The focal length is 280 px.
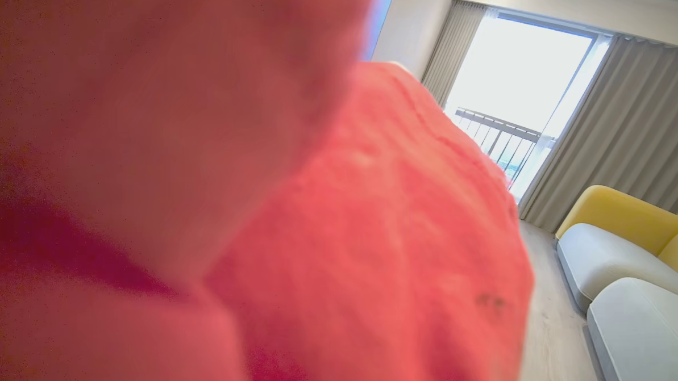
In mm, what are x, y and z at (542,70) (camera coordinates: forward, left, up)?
(2981, -2227, 1313)

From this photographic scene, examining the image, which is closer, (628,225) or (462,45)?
(628,225)

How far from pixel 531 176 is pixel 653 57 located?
1.498 metres

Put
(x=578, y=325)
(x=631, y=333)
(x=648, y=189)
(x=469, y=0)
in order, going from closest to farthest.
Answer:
(x=631, y=333)
(x=578, y=325)
(x=648, y=189)
(x=469, y=0)

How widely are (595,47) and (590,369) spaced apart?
3133 mm

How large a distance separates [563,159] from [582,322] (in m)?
2.135

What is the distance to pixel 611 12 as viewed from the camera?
250.1cm

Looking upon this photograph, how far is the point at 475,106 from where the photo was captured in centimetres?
334.8

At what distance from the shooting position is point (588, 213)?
216.9cm

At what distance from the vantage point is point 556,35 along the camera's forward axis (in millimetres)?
2885

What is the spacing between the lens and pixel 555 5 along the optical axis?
2715 mm

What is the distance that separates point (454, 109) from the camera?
3.447 metres

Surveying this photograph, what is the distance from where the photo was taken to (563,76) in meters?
2.891

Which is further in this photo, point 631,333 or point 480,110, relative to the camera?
point 480,110

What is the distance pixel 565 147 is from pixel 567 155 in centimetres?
8.1

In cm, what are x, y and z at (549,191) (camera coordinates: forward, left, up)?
(295.5, -225.2, -0.7)

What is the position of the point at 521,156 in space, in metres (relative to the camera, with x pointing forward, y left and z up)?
(3.139, -2.076, 0.386)

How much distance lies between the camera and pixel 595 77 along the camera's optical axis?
2.672 m

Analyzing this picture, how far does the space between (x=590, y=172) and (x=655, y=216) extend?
96.1cm

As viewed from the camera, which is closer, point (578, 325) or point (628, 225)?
point (578, 325)

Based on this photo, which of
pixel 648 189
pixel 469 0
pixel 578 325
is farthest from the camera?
pixel 469 0

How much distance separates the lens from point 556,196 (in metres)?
2.925

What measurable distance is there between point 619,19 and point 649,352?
10.533 feet
